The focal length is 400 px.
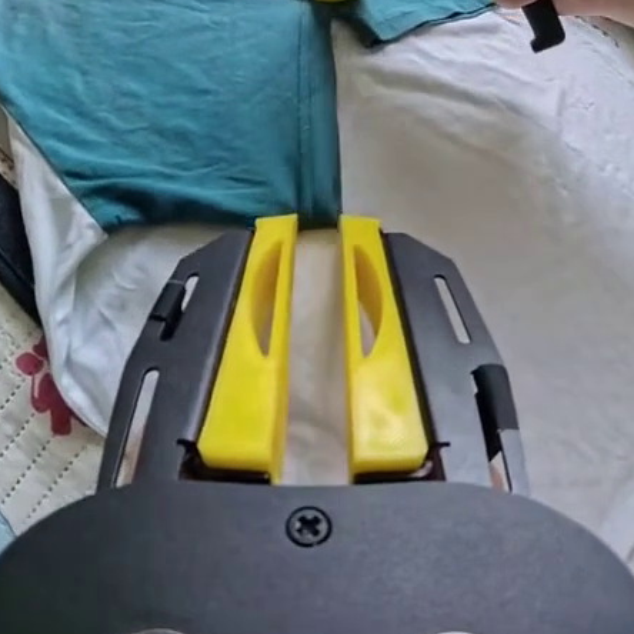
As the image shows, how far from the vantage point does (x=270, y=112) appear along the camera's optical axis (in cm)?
31.2

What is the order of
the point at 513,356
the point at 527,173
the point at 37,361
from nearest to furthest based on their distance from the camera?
the point at 37,361
the point at 513,356
the point at 527,173

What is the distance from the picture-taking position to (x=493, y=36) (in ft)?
1.344

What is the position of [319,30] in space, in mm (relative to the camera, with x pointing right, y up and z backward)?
(2, 298, -352)

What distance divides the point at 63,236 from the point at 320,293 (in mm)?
193

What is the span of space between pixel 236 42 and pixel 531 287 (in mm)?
368

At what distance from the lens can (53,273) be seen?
0.252m

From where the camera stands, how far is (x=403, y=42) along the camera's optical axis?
1.219 ft

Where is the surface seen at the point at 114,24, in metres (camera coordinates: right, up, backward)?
(-0.225, 0.300, -0.321)

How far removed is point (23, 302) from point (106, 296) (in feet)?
0.233

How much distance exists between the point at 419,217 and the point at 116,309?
0.241 m

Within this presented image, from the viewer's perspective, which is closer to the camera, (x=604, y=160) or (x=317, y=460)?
(x=317, y=460)

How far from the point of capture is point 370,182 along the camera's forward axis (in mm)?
316

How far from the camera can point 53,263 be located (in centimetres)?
25.4

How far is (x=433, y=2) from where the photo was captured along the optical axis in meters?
0.404

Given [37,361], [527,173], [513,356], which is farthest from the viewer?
[527,173]

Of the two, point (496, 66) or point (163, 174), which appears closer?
point (163, 174)

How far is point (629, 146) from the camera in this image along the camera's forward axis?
15.34 inches

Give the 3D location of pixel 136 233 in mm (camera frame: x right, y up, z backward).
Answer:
(-132, 56, -272)

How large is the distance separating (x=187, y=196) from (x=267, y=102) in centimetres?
12.1

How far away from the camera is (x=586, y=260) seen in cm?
33.0

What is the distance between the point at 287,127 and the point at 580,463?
368 mm
